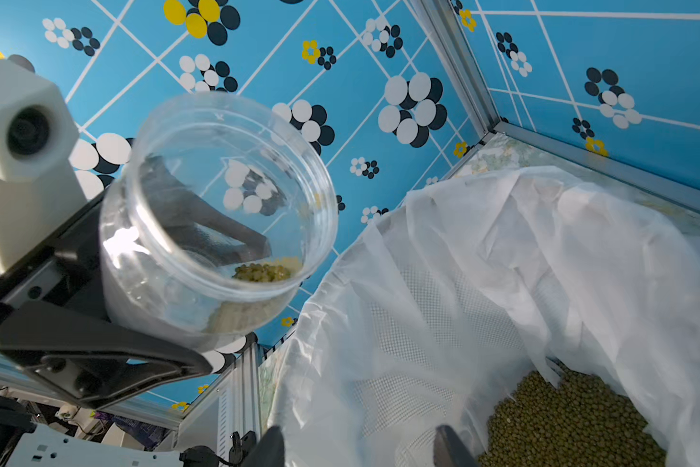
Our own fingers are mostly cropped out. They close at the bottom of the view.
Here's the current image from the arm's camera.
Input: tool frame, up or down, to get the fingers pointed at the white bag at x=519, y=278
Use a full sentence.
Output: In gripper coordinates, the vertical direction toward the white bag at x=519, y=278 is down.
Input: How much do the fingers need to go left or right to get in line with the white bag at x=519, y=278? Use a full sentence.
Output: Laterally, the white bag at x=519, y=278 lies away from the gripper tips by 0.125 metres to the right.
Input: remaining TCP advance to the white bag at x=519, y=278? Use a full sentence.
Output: Ignoring sideways offset, the white bag at x=519, y=278 is ahead of the fingertips along the gripper's pointing direction by 0.150 metres.
